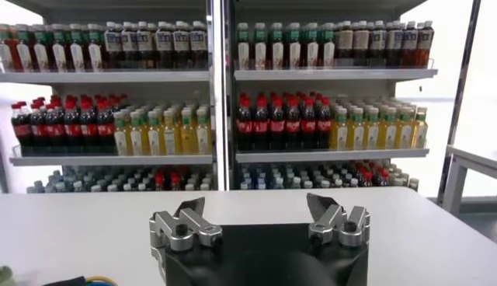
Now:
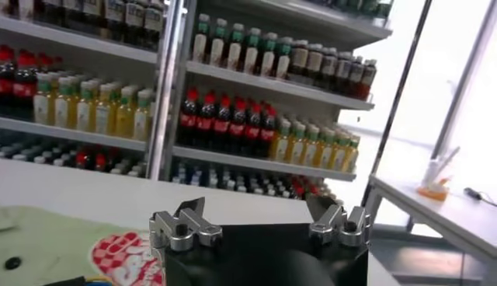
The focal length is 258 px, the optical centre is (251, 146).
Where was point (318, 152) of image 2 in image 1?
[382, 133]
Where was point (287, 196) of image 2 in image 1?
[356, 183]
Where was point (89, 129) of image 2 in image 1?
[161, 152]
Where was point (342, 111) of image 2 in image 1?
[398, 84]
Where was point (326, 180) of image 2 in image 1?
[394, 160]
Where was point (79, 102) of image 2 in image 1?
[149, 130]
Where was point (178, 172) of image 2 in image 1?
[244, 178]
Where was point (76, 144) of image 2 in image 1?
[151, 168]
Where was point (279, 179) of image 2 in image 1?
[342, 167]
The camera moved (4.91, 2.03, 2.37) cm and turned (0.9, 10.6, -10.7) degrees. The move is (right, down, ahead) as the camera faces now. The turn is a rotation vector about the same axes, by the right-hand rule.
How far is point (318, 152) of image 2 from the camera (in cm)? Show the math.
Same point in image 1: (382, 133)
Lens distortion: small
Without the rotation = (382, 133) rotated by (-0.9, -10.6, 10.7) degrees = (327, 156)
Shift in x = 327 - 318 = 9 px, too small to triangulate
Depth by eye ~ 122.3 cm
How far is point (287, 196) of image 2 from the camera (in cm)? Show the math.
Same point in image 1: (356, 183)
Lens distortion: small
Without the rotation = (356, 183) rotated by (-0.9, -10.6, 10.7) degrees = (296, 199)
Shift in x = 296 - 287 = 9 px, too small to triangulate
Depth by eye ~ 123.2 cm
